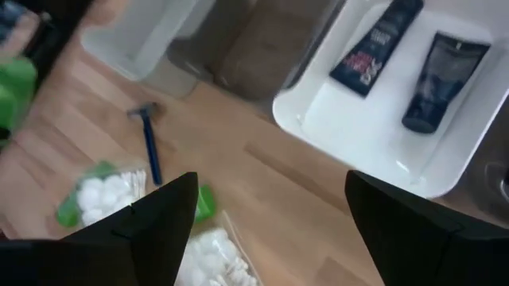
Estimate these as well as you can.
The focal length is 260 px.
### How far does the camera sit from the white tray at (348, 124) in centimetres? Just the number.
26.8

### How far must you still advance to be level with the cap in centimetres? Just the number.
12.1

### how do i move the hand so it points straight at the cap, left/right and up/down
Give it in centimetres. Just the number. Count right and up as positive.
(13.6, 0.1)

### What lateral offset separates the white tray at (348, 124) from the gripper's fingertips in centimetres? Just the number. Count right as positive.
8.6

### How far are the pincers' tips from the dark blue tube at (455, 55) in centimetres? Just the number.
24.2

